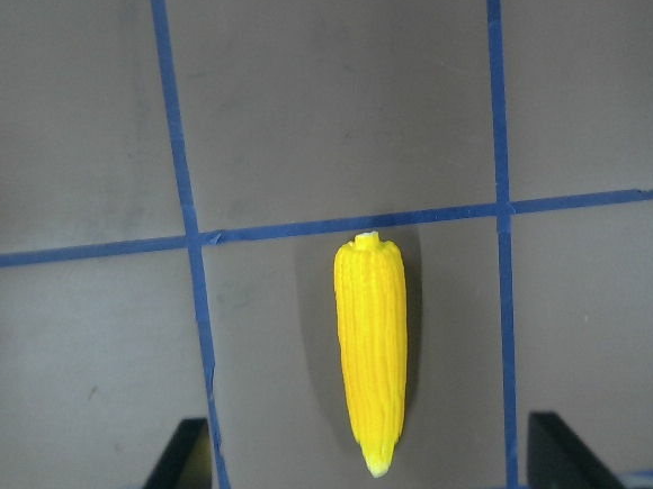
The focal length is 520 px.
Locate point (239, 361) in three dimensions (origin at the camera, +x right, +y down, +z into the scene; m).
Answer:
(-0.068, 0.092, 0.410)

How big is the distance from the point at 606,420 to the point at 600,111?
24.8cm

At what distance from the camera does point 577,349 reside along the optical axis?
1.363 feet

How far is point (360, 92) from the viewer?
1.232 feet

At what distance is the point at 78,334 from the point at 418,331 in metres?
0.263

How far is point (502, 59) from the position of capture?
37.4cm

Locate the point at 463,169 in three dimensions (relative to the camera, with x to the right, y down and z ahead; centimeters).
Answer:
(10.1, -5.6, 38.8)

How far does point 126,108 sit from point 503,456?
1.316ft

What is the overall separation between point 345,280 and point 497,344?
0.141 m

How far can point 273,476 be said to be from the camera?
16.85 inches

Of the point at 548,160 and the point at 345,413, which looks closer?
the point at 548,160

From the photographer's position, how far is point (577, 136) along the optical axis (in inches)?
15.18

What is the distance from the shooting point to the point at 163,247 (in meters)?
0.392

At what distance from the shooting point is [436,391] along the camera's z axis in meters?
0.419

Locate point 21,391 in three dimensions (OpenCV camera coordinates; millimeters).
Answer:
(-239, 116, 409)

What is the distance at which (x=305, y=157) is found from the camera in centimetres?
38.3

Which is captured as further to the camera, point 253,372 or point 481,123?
point 253,372

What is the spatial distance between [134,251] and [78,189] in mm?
60

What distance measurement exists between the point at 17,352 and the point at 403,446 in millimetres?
313

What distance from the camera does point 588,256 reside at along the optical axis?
0.402 m
